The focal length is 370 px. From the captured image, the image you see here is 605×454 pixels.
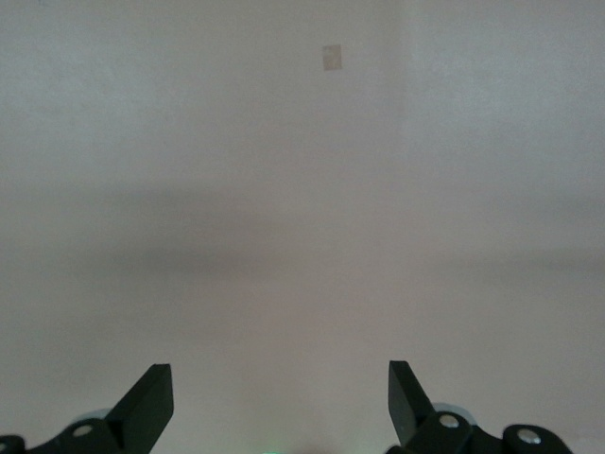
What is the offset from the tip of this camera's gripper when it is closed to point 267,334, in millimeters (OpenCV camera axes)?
(-48, 98, 404)

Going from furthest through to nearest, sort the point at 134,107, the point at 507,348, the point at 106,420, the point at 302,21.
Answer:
the point at 507,348
the point at 134,107
the point at 302,21
the point at 106,420

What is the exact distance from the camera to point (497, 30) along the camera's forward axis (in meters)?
0.454

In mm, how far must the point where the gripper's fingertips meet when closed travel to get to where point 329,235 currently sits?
369

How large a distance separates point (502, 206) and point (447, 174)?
9.2 cm

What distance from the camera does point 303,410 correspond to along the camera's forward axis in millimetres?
603

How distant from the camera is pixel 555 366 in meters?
0.573

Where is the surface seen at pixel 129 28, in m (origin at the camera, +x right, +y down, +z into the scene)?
(-0.224, -0.258, 0.462)

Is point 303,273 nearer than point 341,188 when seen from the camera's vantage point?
No

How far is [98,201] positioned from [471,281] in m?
0.553

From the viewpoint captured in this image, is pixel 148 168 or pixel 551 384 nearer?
pixel 148 168

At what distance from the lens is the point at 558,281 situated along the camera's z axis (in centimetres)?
53.7

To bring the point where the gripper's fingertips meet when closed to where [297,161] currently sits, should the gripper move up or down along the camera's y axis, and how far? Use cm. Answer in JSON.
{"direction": "up", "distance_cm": 15.7}

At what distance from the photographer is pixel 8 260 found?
1.791ft

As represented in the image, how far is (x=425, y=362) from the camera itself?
57.6 cm

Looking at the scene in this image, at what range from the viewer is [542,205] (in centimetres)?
50.9

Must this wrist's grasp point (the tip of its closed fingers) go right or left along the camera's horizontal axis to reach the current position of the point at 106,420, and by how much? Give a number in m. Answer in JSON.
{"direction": "left", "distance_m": 0.052}

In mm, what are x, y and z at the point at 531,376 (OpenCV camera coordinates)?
(361, 232, 579)

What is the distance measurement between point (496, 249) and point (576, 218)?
0.379 feet

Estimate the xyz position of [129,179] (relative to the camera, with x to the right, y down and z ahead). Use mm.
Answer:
(-247, -73, 511)

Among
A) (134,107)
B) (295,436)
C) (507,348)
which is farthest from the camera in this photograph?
(295,436)

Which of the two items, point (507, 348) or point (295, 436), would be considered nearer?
point (507, 348)

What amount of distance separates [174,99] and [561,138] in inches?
20.43

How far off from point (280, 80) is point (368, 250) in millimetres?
260

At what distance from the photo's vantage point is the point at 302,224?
1.715ft

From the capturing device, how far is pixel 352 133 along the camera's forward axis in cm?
48.9

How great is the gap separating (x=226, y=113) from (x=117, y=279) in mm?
298
